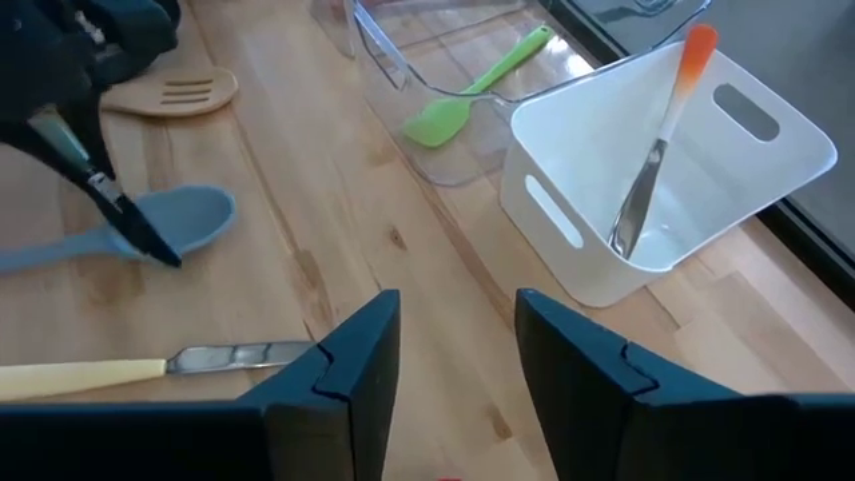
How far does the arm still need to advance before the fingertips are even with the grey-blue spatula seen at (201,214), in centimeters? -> 19.7
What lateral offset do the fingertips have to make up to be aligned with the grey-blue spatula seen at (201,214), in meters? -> left 0.170
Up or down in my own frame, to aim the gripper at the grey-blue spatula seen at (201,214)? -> down
